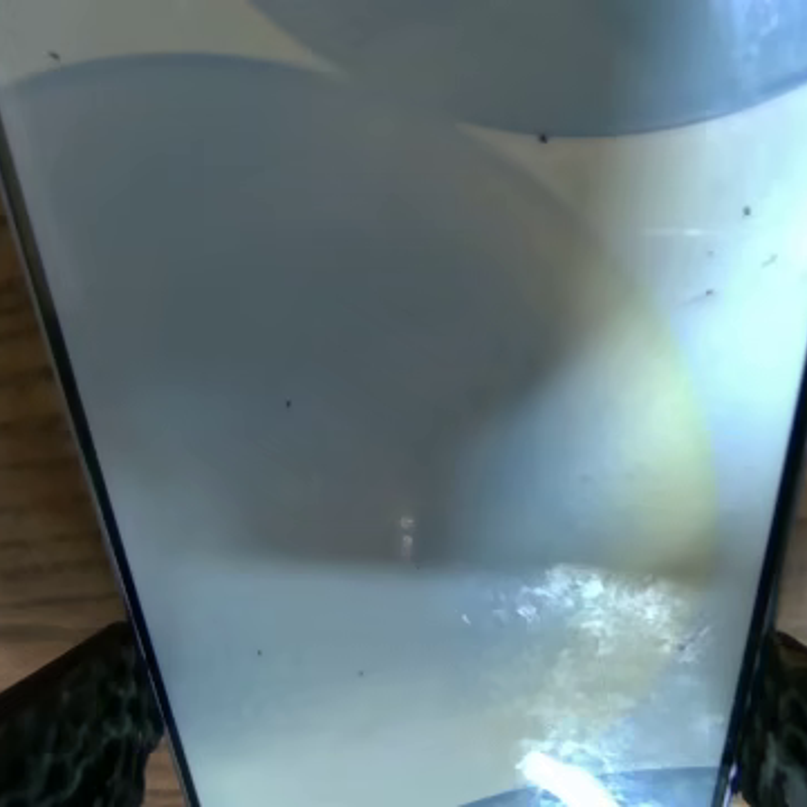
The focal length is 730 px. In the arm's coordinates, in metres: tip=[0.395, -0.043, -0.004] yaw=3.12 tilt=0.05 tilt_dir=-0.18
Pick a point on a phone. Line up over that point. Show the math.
Phone: at (438, 234)
Where the gripper would land: (449, 662)
Gap right in the picture ≈ -0.001 m
Gap up in the picture ≈ 0.056 m
Picture right, in the arm's axes = (cos(yaw), sin(yaw)) = (cos(3.12), sin(3.12)) = (-1.000, 0.022)
Picture up, in the arm's axes = (-sin(yaw), cos(yaw)) = (-0.022, -1.000)
Move = gap right · picture right + gap up · picture up = -0.001 · (-1.000, 0.022) + 0.056 · (-0.022, -1.000) = (0.000, -0.056) m
Target = tip + move = (0.395, -0.043) + (0.000, -0.056) = (0.395, -0.099) m
Distance to move = √(0.000² + (-0.056)²) = 0.056 m
Already lined up (within 0.02 m)? 0.056 ≥ 0.02, so no
